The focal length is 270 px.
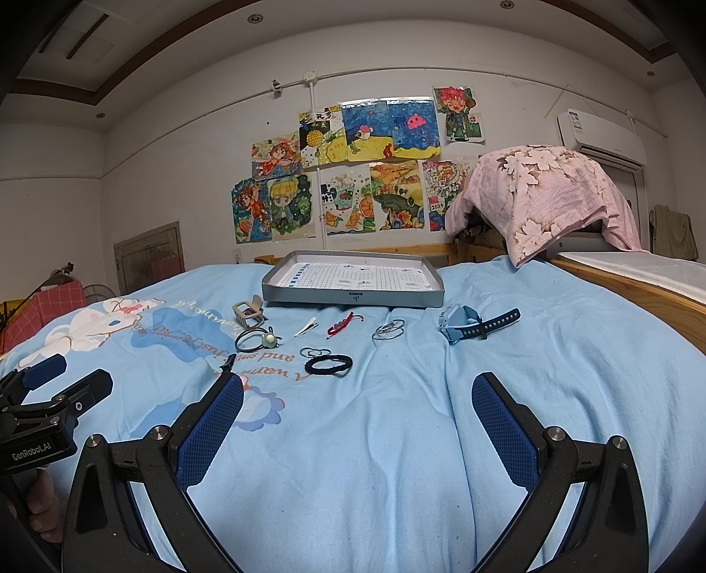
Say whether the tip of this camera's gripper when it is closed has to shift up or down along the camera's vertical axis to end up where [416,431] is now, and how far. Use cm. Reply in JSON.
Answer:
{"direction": "down", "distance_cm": 6.8}

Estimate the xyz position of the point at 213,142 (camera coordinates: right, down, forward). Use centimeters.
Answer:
(-89.4, -97.7, 133.8)

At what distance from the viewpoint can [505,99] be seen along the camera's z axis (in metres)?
1.07

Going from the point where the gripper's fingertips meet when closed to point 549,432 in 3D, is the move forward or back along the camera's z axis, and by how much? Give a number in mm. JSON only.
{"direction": "back", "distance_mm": 70}

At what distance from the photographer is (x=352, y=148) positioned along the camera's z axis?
1.27 meters

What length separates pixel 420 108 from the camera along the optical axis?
1.17 metres

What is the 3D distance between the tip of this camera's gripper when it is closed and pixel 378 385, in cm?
14.3

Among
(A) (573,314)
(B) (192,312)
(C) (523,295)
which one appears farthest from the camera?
(B) (192,312)

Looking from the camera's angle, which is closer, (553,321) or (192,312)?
(553,321)

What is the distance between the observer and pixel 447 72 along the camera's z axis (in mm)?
1079

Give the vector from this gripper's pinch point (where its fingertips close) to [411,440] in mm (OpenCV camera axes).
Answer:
(41, 71, 52)

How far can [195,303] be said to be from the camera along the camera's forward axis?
455 mm

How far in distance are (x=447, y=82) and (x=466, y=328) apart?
1517 mm

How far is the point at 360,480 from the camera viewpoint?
0.15 m

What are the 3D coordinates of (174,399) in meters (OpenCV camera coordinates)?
(-0.193, 0.109, 0.229)

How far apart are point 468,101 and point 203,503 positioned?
173.2cm

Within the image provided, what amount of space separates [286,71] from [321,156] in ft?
2.23

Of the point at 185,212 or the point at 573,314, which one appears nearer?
the point at 573,314

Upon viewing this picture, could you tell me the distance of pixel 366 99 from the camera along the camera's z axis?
3.911 ft

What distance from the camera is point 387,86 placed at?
1.16 m

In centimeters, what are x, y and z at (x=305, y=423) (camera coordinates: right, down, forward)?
(-4.1, 10.5, 20.7)

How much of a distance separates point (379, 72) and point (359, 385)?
161.6cm

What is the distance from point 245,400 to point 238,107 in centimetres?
176.1

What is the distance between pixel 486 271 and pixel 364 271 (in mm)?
290

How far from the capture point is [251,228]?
4.739 feet

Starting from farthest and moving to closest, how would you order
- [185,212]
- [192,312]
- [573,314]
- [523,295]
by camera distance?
[185,212], [192,312], [523,295], [573,314]
